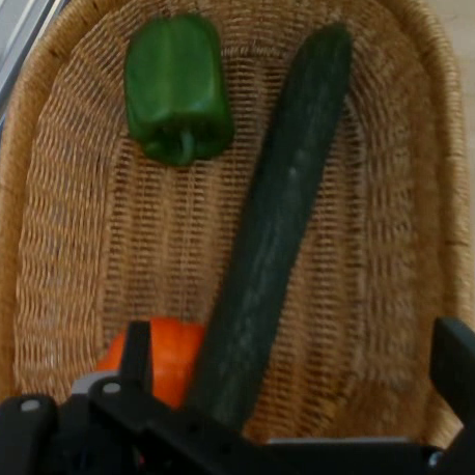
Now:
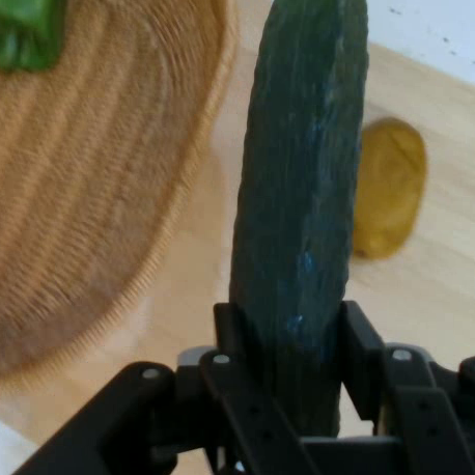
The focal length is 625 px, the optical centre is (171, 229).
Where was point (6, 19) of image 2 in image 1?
[181, 119]
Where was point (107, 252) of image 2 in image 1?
[363, 329]
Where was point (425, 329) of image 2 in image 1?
out of view
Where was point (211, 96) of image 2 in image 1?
[454, 132]
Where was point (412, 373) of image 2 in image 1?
on the gripper
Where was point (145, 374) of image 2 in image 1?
on the gripper
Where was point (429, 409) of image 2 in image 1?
on the gripper
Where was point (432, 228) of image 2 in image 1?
out of view
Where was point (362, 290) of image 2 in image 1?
out of view
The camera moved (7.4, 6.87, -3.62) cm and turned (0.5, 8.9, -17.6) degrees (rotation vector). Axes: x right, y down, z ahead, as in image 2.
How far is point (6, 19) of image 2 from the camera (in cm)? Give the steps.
In image 1: (181, 119)
Lens distortion: small
With the camera's turn undone = (181, 119) rotated by (-0.5, -8.9, 17.6) degrees = (117, 117)
Shift in x = 117 - 6 = 111 px
Pixels from centre = 117 - 171 = -54 px
Depth = (focal length × move right - pixels from centre × move ahead) / shift = (625 × 7.4 - (-54) × (-3.62)) / 111 = (4625 - 195.48) / 111 = 4429.52 / 111 = 39.9 cm
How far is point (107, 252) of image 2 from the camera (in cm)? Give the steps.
In image 1: (363, 329)
Lens distortion: small
With the camera's turn undone = (363, 329) rotated by (-0.5, -8.9, 17.6) degrees = (224, 369)
Shift in x = 224 - 107 = 117 px
Pixels from centre = 224 - 171 = 53 px
Depth = (focal length × move right - pixels from centre × move ahead) / shift = (625 × 7.4 - 53 × (-3.62)) / 117 = (4625 - (-191.86)) / 117 = 4816.86 / 117 = 41.2 cm
